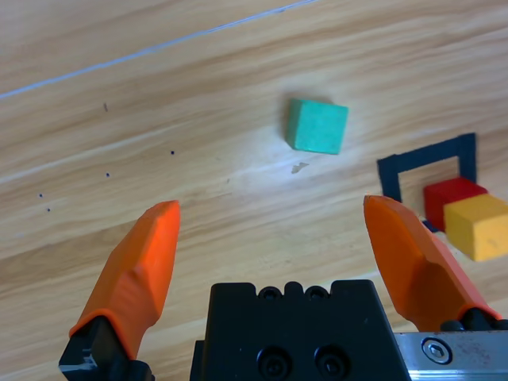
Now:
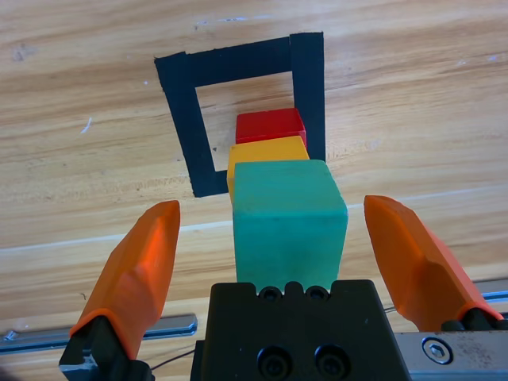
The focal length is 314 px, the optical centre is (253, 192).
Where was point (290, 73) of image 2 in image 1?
[456, 157]
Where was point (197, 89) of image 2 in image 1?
[399, 174]
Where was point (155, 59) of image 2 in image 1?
[377, 160]
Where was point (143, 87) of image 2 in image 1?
[367, 177]
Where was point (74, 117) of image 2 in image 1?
[320, 201]
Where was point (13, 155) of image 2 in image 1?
[273, 233]
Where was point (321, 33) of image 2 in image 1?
[474, 133]
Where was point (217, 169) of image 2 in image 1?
hidden
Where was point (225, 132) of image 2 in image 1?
[414, 199]
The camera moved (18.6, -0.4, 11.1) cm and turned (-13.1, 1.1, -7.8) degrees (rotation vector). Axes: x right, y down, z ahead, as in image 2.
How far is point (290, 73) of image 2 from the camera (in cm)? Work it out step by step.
In image 1: (456, 157)
Lens distortion: small
With the camera's turn undone = (456, 157) rotated by (13.1, -1.1, 7.8) degrees = (464, 111)
Parallax in x = 464 − 290 = 174 px
Pixels from centre = 464 − 253 = 211 px
Depth = (focal length × move right − pixels from centre × move ahead) / parallax = (314 × 18.6 − 211 × 11.1) / 174 = (5840.4 − 2342.1) / 174 = 3498.3 / 174 = 20.1 cm
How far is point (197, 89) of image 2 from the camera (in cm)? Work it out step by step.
In image 1: (399, 174)
Lens distortion: small
With the camera's turn undone = (399, 174) rotated by (13.1, -1.1, 7.8) degrees = (402, 121)
Parallax in x = 402 − 197 = 205 px
Pixels from centre = 402 − 253 = 149 px
Depth = (focal length × move right − pixels from centre × move ahead) / parallax = (314 × 18.6 − 149 × 11.1) / 205 = (5840.4 − 1653.9) / 205 = 4186.5 / 205 = 20.4 cm
